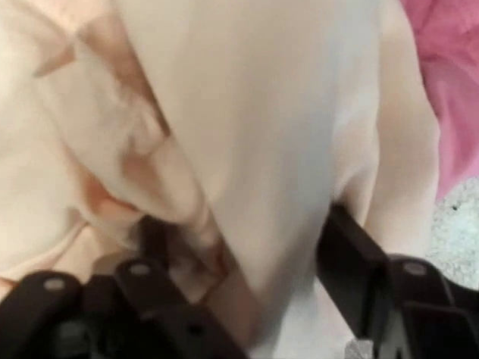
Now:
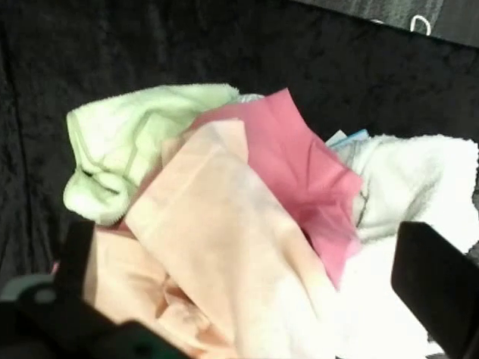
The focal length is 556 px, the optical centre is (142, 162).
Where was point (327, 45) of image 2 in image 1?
out of view
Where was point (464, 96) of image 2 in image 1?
out of view
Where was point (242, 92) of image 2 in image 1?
out of view
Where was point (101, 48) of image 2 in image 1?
out of view
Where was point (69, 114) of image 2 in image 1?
out of view
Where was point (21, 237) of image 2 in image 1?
out of view
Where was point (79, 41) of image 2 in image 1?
out of view
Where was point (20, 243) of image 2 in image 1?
out of view
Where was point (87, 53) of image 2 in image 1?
out of view
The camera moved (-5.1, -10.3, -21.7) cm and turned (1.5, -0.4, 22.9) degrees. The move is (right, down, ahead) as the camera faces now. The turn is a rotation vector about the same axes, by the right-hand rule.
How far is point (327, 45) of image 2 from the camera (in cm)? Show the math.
Match in image 1: out of view, so can't triangulate
Depth by eye ≈ 48.0 cm
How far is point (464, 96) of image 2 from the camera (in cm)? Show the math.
Match in image 1: out of view, so can't triangulate
Depth by eye ≈ 49.8 cm
